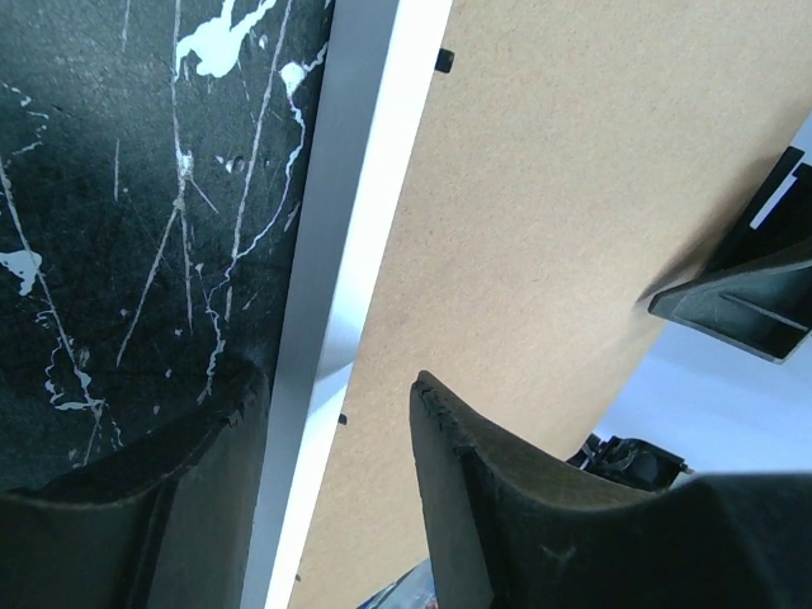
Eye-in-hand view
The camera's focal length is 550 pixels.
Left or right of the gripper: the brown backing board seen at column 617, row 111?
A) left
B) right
B) right
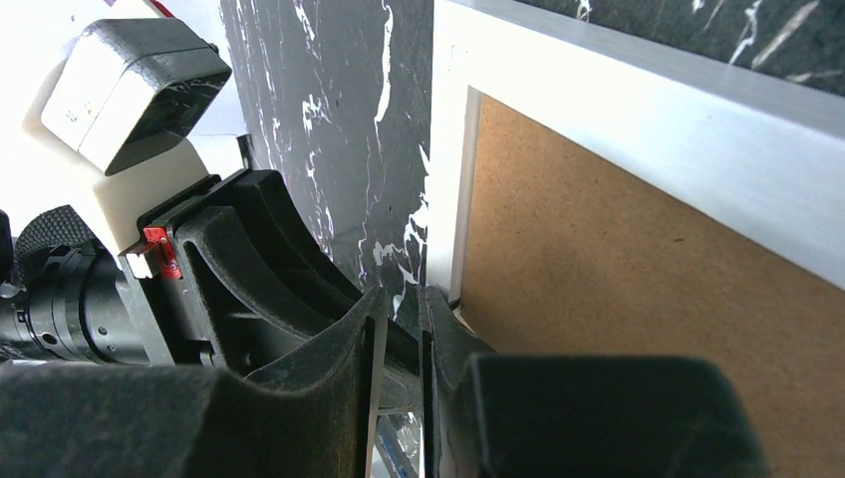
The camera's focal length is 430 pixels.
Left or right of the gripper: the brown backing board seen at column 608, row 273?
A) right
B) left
A) right
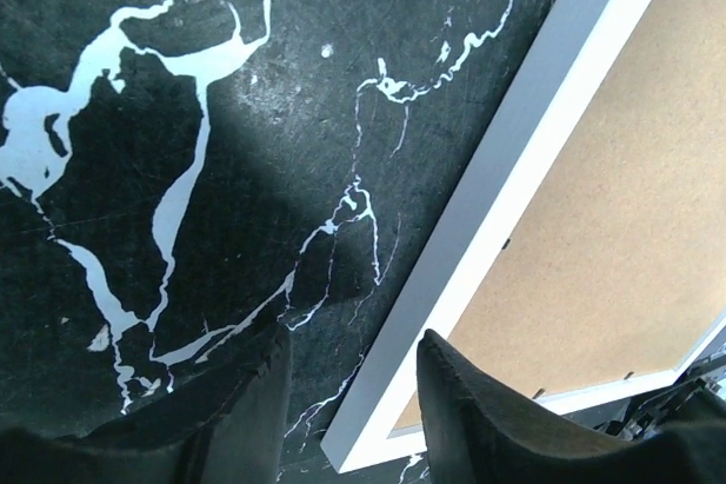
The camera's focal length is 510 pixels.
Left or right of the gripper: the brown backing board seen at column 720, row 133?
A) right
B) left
A) right
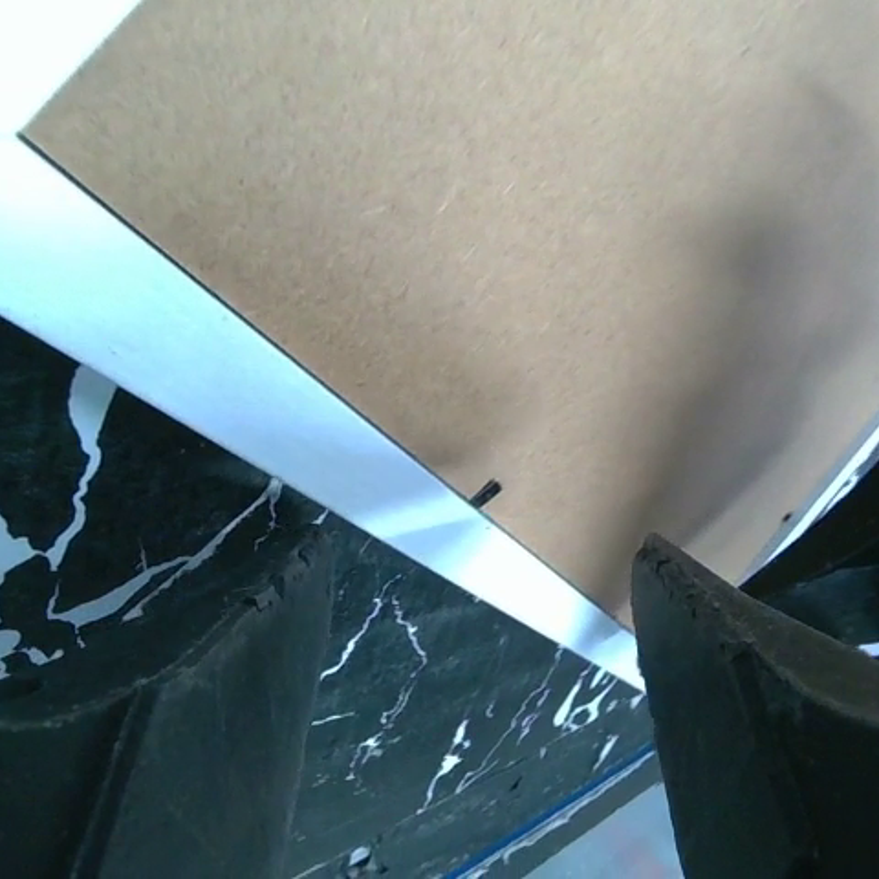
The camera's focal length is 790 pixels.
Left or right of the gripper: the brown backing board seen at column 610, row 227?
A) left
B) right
B) right
